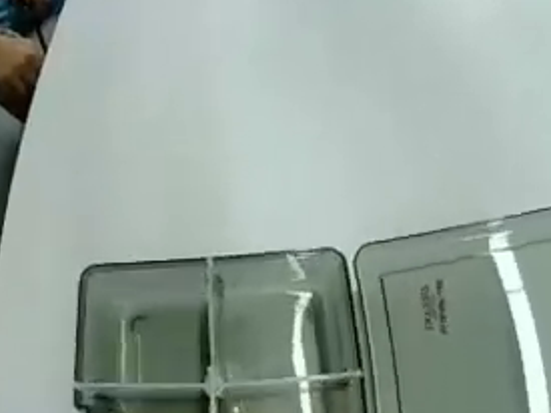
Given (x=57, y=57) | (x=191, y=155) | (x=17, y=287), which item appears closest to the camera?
(x=17, y=287)

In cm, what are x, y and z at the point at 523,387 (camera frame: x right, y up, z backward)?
(10.9, -7.1, -14.4)

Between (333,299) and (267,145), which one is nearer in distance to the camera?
(333,299)

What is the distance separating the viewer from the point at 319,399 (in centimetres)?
18.8

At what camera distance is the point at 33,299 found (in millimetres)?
206

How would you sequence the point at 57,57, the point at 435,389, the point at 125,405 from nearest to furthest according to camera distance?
the point at 435,389 → the point at 125,405 → the point at 57,57

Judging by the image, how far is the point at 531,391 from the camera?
0.467 ft

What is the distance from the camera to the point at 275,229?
0.774 feet

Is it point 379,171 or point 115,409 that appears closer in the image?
point 115,409

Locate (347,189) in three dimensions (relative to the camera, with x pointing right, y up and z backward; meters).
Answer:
(0.043, 0.011, -0.252)

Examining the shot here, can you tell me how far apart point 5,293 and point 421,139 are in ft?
0.931

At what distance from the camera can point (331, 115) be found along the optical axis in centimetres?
28.1

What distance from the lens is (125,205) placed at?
0.787ft

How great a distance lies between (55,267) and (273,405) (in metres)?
0.144

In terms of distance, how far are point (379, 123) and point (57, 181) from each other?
218 millimetres

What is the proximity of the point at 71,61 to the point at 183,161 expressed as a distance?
0.154m

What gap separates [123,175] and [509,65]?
1.124 feet

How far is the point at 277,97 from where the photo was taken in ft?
0.944

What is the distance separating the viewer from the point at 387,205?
0.248m

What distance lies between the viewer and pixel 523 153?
0.279 metres

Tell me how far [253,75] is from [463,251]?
0.634ft

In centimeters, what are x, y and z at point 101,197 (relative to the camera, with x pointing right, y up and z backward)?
(-10.5, 0.7, -24.2)
